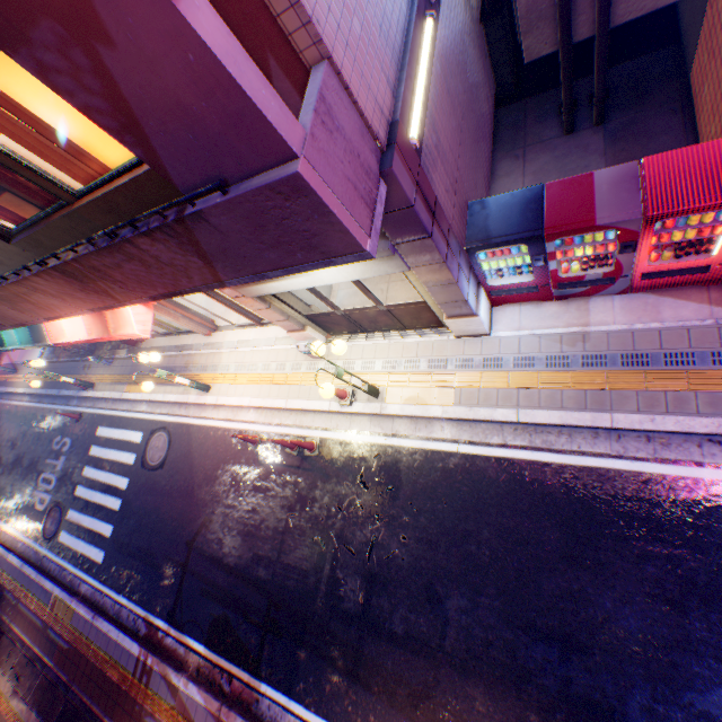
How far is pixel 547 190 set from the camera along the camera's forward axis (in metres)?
5.28

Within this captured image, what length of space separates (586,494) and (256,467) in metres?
7.29

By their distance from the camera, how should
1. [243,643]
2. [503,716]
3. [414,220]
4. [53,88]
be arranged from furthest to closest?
1. [243,643]
2. [503,716]
3. [414,220]
4. [53,88]

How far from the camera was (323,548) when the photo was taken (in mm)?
7695

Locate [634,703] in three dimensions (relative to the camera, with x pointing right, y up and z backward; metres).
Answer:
(3.61, -4.52, -4.76)

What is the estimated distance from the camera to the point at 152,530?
34.7ft

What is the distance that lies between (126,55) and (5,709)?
17.4 meters

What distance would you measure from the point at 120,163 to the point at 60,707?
13.6 metres

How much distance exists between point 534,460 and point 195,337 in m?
10.9

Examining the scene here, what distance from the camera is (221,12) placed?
2.95 m

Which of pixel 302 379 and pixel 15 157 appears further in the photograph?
pixel 302 379

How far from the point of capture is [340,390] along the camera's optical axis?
8023mm

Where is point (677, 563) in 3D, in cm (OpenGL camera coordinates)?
(437, -280, -498)

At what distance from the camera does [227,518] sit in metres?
9.30

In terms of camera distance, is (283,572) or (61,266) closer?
(61,266)

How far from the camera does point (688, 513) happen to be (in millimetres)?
5090

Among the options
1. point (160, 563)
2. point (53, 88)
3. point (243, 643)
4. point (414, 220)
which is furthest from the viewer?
point (160, 563)

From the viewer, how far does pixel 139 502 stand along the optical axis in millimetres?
11312

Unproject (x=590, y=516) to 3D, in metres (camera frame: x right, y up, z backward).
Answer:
(3.58, -2.42, -5.62)

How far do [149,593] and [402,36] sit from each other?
13.1 meters

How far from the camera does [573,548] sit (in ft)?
18.4

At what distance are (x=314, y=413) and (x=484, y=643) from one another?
5.52 m

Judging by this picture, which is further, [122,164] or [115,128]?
[122,164]
